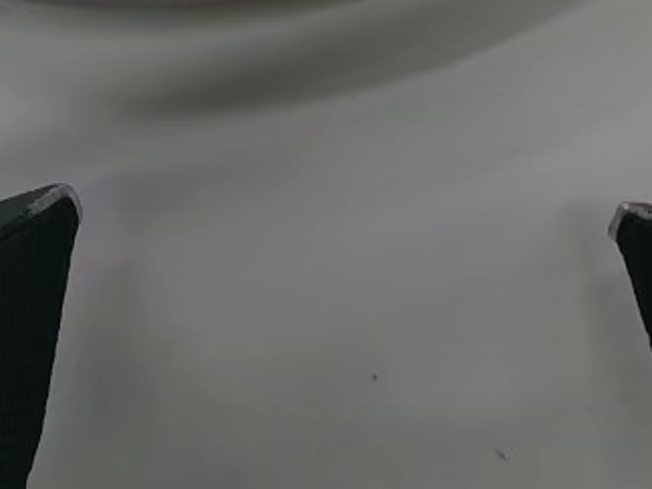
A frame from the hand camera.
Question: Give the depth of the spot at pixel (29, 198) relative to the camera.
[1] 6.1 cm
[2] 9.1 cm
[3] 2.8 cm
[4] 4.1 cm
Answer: 2

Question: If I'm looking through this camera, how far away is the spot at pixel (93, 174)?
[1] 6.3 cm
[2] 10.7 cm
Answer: 2

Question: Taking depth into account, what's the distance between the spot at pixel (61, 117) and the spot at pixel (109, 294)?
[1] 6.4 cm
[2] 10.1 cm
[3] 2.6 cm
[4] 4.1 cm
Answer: 3

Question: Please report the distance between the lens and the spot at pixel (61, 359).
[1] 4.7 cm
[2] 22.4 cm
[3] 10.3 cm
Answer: 3

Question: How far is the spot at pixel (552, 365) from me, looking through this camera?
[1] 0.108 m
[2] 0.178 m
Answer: 1

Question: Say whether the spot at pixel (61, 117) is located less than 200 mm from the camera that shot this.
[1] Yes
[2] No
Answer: 1

